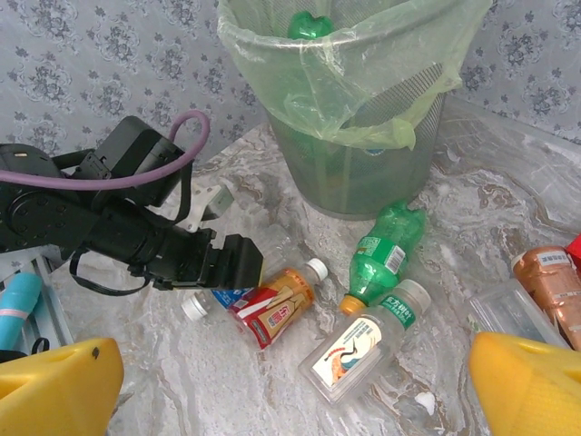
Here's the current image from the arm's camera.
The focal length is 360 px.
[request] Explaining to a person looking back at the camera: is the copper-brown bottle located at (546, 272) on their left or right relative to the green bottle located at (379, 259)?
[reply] Left
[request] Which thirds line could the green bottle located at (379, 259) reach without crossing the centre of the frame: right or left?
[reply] Right
